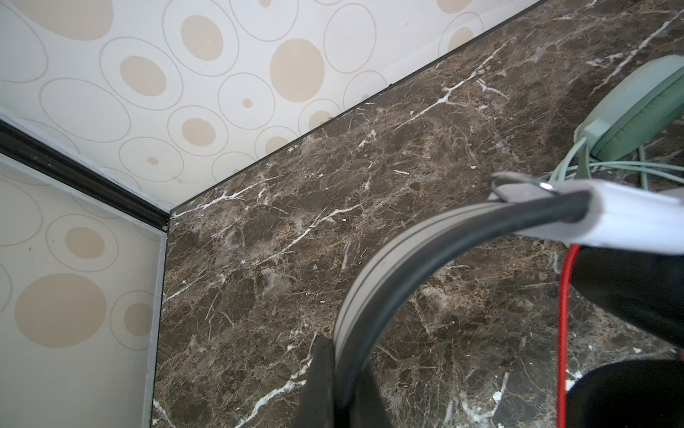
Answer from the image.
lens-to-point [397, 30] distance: 457mm
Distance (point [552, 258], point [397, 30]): 437mm
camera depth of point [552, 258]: 273mm
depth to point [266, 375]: 316mm
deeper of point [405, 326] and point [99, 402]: point [99, 402]
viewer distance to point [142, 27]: 340mm
